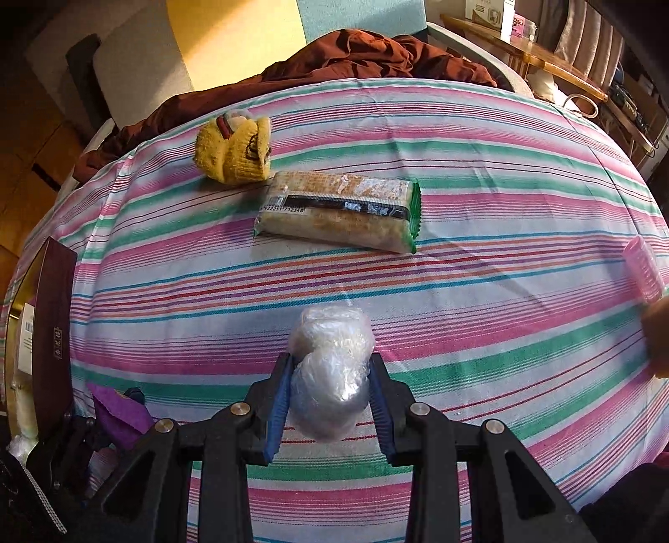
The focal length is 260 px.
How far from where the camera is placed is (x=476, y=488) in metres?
0.05

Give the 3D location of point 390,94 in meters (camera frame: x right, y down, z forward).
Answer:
(0.069, -0.222, 0.219)

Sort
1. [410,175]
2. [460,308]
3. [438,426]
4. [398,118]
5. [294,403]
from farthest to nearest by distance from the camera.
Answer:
[398,118]
[410,175]
[460,308]
[294,403]
[438,426]

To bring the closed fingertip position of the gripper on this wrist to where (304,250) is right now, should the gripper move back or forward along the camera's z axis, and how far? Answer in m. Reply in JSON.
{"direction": "forward", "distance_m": 0.033}

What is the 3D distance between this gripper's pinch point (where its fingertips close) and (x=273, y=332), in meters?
0.04

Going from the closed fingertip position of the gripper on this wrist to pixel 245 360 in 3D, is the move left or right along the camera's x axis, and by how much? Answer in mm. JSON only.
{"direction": "left", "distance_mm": 50}

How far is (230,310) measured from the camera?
0.502 feet

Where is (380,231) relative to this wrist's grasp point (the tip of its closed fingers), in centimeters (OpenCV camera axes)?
(2.8, -7.1, 1.3)

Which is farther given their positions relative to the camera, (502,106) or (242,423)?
(502,106)

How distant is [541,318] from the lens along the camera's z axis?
124 millimetres

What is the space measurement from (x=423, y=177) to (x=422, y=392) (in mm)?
151

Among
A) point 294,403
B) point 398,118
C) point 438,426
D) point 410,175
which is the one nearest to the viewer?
point 438,426

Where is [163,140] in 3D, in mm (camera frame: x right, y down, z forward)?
(-224, -204, 249)

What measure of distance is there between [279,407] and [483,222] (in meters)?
0.17

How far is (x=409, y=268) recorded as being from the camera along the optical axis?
0.489 ft

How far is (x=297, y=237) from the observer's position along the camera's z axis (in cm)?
16.6

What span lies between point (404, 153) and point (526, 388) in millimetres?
194

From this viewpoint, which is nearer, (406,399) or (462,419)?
(406,399)

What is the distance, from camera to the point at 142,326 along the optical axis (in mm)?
157

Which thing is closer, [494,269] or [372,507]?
[372,507]

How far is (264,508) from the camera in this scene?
104mm

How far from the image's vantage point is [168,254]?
6.96 inches

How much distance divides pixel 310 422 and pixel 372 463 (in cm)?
4.9

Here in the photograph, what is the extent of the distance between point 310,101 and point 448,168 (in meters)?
0.17

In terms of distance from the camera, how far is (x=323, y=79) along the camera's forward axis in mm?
261

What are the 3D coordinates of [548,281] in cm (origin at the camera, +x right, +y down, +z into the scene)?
(15.4, -0.7, 13.1)

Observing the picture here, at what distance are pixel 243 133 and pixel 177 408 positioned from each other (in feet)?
0.67
